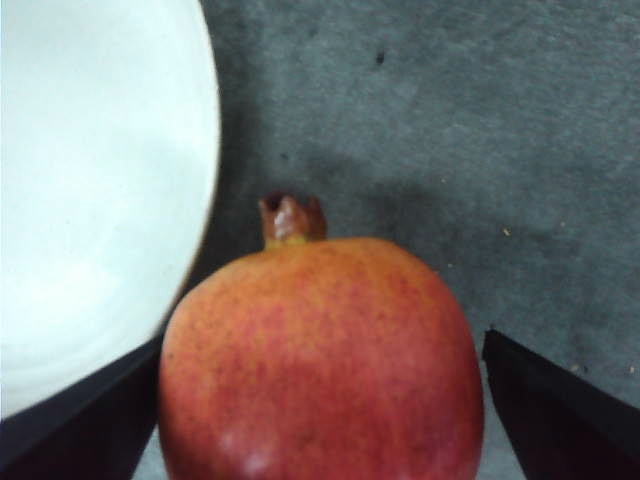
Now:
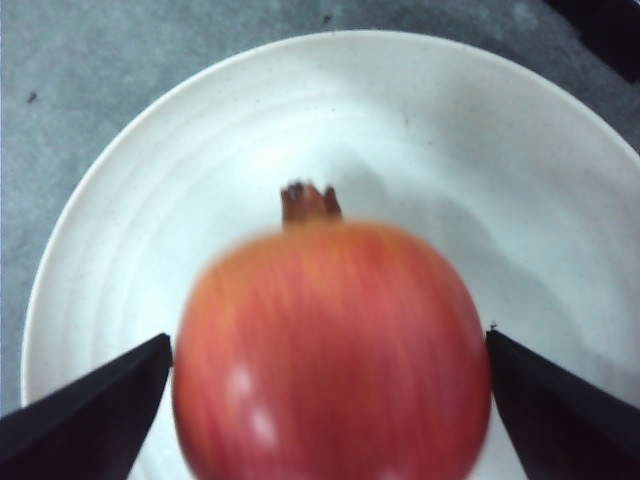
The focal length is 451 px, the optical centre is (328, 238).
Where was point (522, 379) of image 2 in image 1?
on the gripper
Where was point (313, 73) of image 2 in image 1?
out of view
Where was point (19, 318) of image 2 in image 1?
out of view
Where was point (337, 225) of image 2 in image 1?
moved
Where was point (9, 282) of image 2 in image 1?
out of view
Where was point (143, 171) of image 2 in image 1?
out of view
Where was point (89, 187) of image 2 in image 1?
out of view
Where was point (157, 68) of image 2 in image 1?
out of view
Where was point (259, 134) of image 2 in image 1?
out of view
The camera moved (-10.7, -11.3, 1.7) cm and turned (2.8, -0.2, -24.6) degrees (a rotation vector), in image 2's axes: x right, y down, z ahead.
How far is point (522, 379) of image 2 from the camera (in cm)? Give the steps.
Match in image 1: it moves with the camera, so can't triangulate
Estimated depth ≈ 10.1 cm
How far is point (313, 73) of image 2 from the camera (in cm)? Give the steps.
Match in image 1: out of view, so can't triangulate
Estimated depth ≈ 14.3 cm
